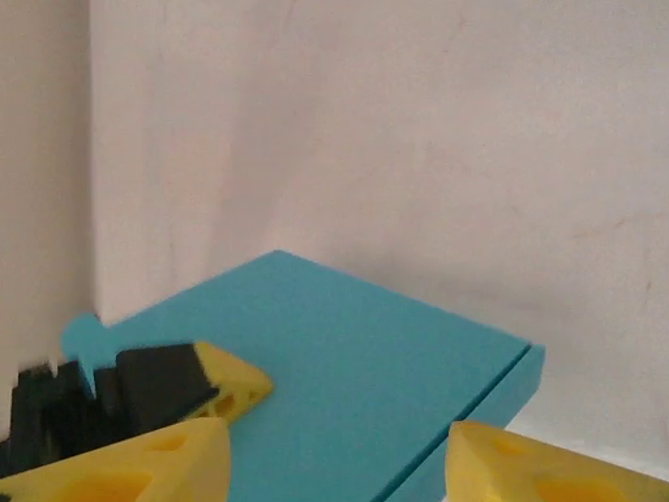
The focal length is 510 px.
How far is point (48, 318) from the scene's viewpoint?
75.2cm

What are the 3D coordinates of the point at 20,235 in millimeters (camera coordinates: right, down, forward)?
(-443, -22, 714)

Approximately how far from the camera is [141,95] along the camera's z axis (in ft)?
1.97

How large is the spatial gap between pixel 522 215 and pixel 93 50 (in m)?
0.63

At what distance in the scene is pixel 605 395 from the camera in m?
0.27

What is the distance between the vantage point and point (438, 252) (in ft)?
1.11

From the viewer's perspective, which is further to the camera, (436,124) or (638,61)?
(436,124)

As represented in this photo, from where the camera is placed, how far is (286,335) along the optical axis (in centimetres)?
27.3

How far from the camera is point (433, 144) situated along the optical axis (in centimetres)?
33.9

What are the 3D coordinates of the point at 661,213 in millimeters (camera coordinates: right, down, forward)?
(162, -19, 253)

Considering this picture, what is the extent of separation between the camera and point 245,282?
327 mm

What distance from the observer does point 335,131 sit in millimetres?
397

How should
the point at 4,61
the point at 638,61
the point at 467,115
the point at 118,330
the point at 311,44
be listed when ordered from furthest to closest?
the point at 4,61 → the point at 311,44 → the point at 467,115 → the point at 118,330 → the point at 638,61

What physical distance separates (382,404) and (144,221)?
1.534 ft

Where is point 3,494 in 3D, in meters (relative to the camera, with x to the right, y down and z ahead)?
(-0.042, 0.031, 0.064)

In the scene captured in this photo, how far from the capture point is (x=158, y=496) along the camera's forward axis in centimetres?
6.4

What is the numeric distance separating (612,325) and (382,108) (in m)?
0.20

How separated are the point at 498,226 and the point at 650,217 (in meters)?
0.08

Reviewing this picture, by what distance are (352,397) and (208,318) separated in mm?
108

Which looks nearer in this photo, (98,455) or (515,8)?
(98,455)

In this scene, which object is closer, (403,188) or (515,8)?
(515,8)

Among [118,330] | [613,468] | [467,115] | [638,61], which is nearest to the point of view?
[613,468]

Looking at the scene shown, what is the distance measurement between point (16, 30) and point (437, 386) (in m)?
0.76
